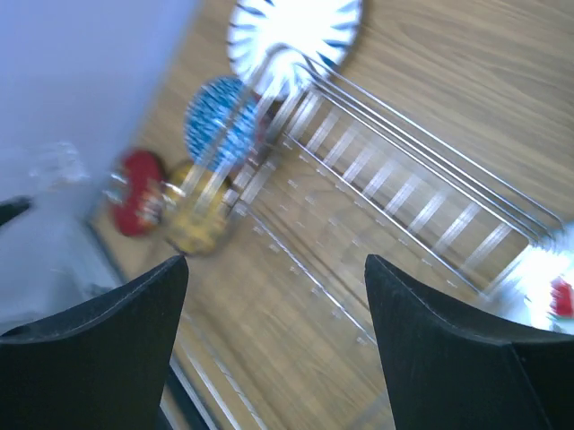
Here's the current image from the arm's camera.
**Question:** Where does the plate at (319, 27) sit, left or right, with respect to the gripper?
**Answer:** right

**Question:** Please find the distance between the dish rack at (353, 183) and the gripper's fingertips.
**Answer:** about 28.4 cm

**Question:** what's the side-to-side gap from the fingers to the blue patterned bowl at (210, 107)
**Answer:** left 9.4 cm

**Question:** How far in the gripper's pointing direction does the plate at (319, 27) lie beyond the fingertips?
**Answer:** about 38.7 cm

